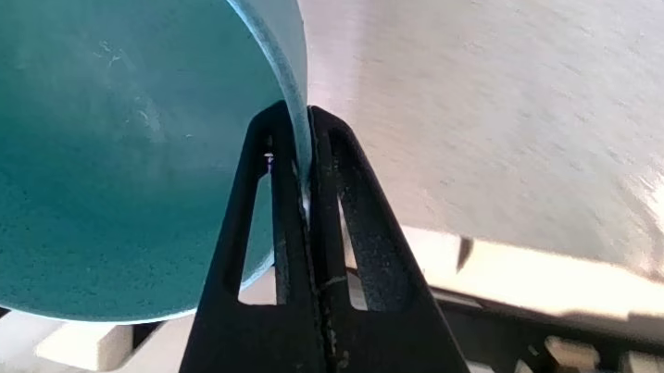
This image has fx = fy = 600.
In this image, the depth of the spot at pixel [191, 208] is roughly 15.7 cm.
As for the spot at pixel [108, 267] and the spot at pixel [582, 247], the farther away is the spot at pixel [582, 247].
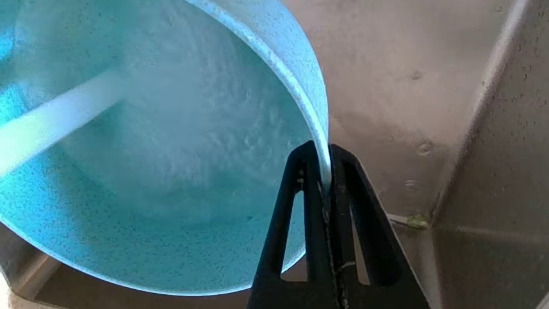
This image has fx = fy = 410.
In this image, the depth of the spot at pixel [539, 263] is roughly 25.2 cm.
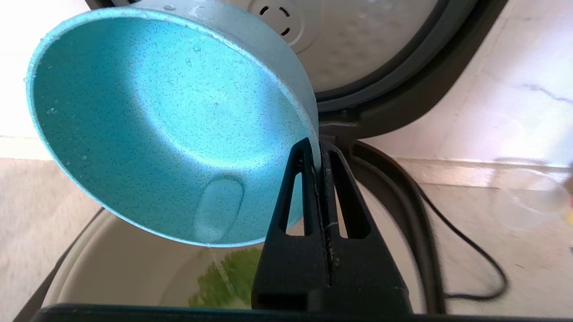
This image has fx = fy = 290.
In this image, the depth of the spot at pixel [539, 61] is roughly 30.8 cm.
